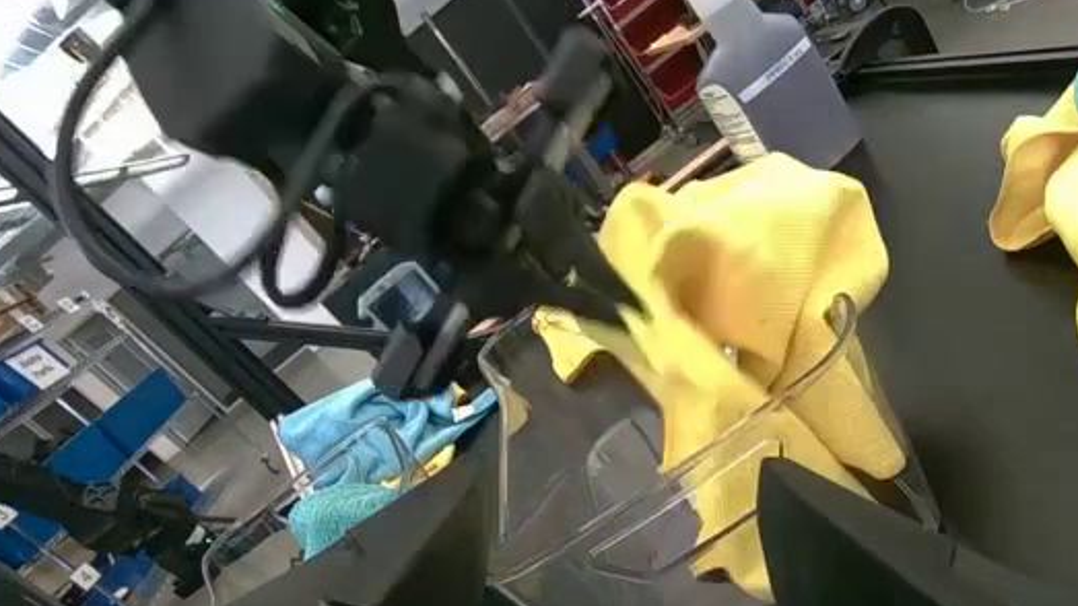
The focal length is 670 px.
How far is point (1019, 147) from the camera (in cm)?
34.2
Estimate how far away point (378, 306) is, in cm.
295.9
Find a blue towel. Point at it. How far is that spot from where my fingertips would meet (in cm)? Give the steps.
Where the fingertips would meet: pixel (630, 479), depth ≈ 10.9 cm
Blue towel: pixel (339, 440), depth ≈ 43.3 cm
Forward = object depth - fingertip depth = 43.3 - 10.9 = 32.4 cm
Right of the fingertips ≈ -15.8 cm
Down from the fingertips ≈ 3.0 cm
Distance = √(forward² + right² + down²) = √(32.4² + (-15.8)² + 3.0²) = 36.2 cm
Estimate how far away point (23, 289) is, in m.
4.059
